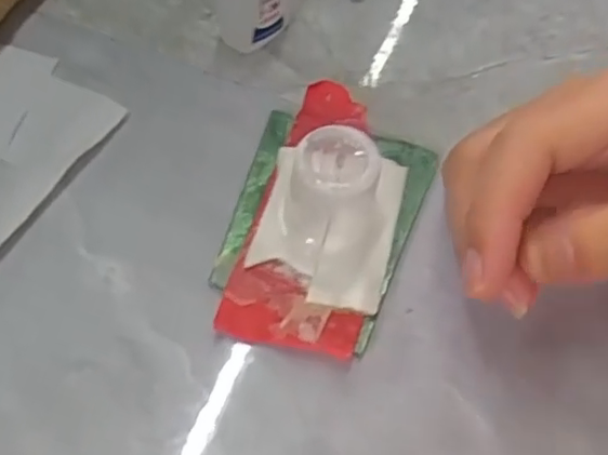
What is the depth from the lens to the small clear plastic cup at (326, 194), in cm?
21.7
